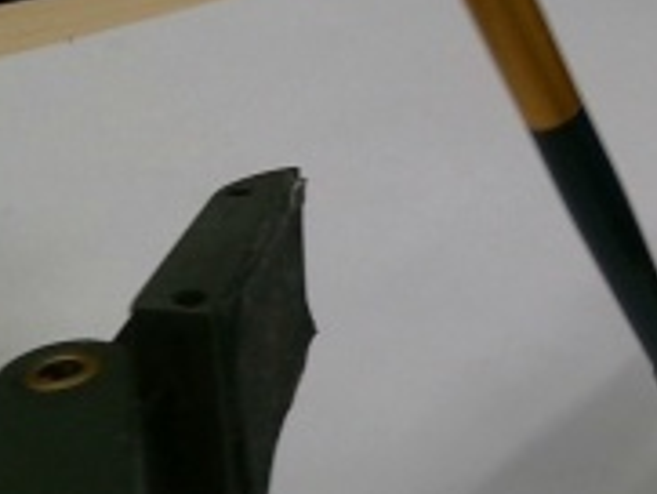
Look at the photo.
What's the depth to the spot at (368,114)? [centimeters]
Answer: 35.2
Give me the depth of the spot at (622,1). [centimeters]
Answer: 48.0
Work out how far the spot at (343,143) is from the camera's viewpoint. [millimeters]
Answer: 333
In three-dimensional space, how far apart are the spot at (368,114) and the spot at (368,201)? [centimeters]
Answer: 6.5
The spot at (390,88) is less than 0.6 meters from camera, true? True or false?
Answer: True.
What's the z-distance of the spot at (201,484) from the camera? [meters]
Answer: 0.084
